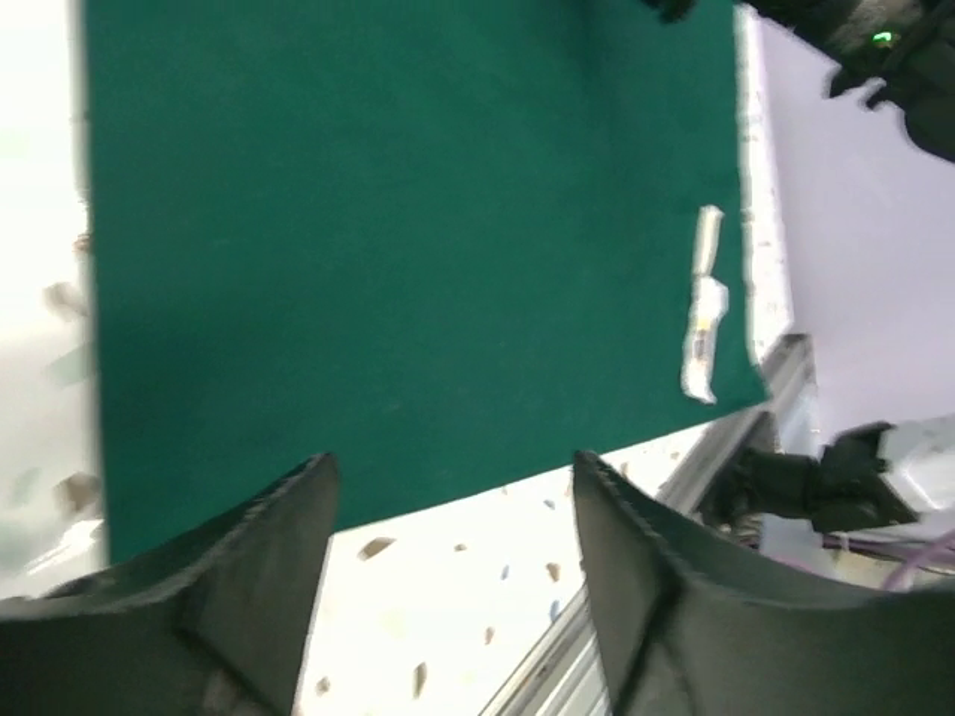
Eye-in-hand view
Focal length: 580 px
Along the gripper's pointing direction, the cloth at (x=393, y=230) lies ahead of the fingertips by 0.15 metres.
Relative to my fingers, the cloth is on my left.
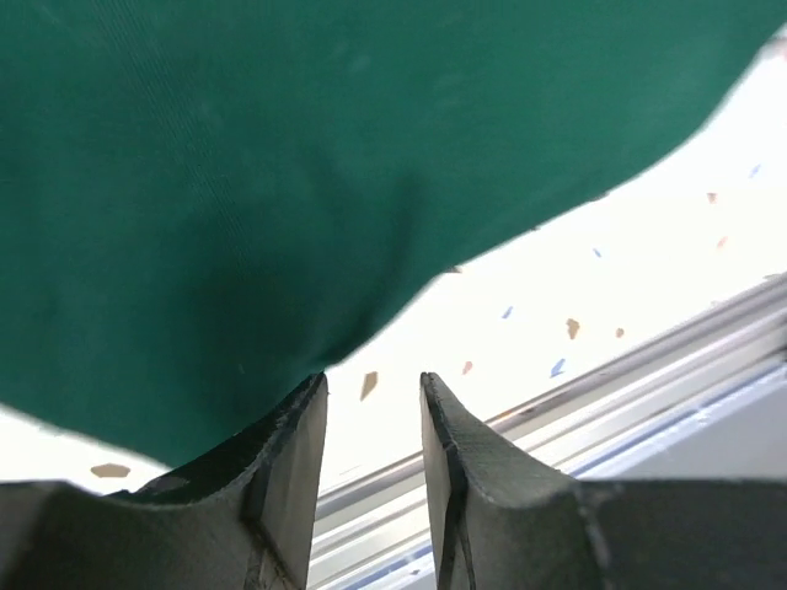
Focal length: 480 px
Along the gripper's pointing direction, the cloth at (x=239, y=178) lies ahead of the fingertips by 0.04 metres.
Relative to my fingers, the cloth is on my left.
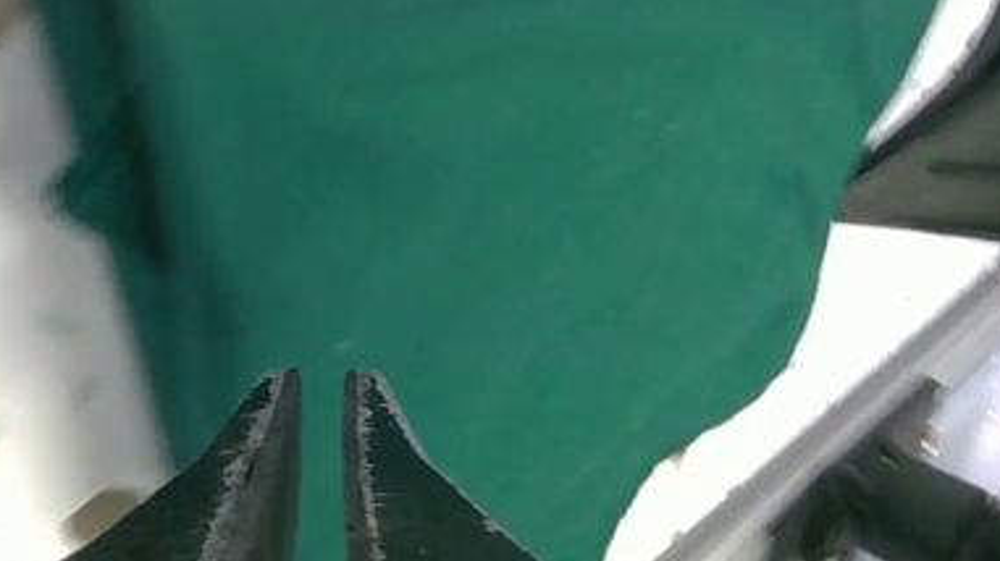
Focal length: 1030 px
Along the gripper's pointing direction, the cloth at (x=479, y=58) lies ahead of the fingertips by 0.09 metres.
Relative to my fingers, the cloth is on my right.
